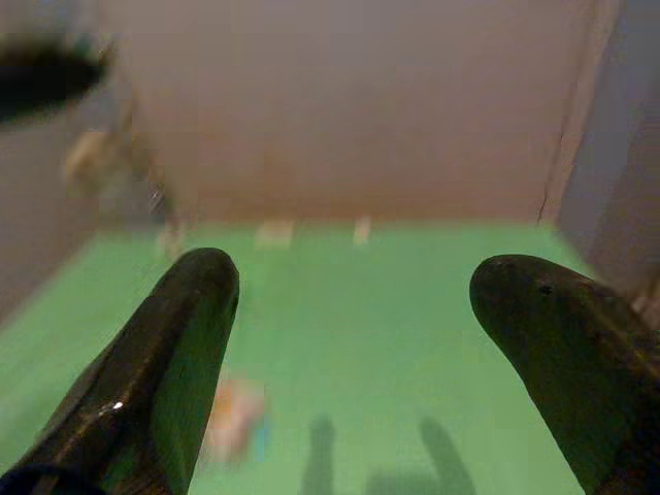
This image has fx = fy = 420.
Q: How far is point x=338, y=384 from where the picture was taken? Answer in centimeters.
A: About 34.6cm
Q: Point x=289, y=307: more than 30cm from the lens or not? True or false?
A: True
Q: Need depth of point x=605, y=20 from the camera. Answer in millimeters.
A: About 673mm
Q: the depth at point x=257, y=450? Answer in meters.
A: About 0.300m
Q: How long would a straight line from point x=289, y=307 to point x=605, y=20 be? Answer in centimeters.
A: About 70.0cm
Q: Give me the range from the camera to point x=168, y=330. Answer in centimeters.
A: About 6.6cm
